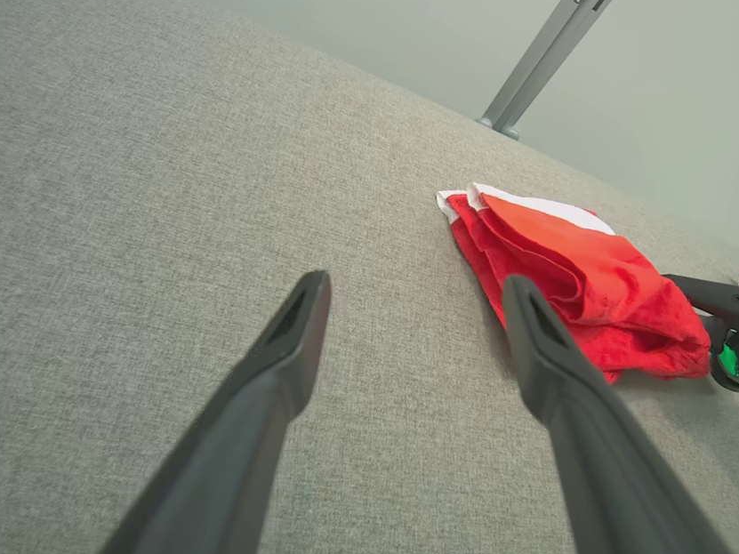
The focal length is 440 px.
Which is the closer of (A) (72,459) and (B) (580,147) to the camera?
(A) (72,459)

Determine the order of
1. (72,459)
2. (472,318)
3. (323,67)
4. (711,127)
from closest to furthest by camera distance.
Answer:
(72,459) < (472,318) < (323,67) < (711,127)

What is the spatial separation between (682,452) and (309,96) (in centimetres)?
34.8

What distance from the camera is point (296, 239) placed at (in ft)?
0.77

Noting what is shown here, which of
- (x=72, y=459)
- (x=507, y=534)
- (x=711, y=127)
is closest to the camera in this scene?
(x=72, y=459)

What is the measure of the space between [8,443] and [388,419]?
138 mm

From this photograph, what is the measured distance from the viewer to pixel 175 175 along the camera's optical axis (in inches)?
8.89

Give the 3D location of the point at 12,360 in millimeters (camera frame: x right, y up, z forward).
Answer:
(-125, -29, 158)

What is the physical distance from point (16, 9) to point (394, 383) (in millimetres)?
301

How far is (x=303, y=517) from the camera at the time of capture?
0.551 feet

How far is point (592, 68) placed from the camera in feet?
2.02

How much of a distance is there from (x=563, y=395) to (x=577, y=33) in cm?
67.1

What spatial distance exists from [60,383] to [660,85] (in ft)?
2.65

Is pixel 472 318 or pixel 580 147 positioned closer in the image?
pixel 472 318

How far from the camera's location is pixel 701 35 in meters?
0.56

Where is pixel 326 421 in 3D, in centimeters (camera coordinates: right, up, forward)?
(-1.8, -6.2, 18.9)

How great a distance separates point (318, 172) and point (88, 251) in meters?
0.13

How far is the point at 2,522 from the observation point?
136mm

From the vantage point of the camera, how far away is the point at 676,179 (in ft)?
2.50

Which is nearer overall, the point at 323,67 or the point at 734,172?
the point at 323,67

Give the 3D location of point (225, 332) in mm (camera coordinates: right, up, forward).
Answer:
(-62, -24, 192)

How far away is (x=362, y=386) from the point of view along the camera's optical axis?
203 millimetres

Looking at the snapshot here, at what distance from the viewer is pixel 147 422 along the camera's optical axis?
16.4cm
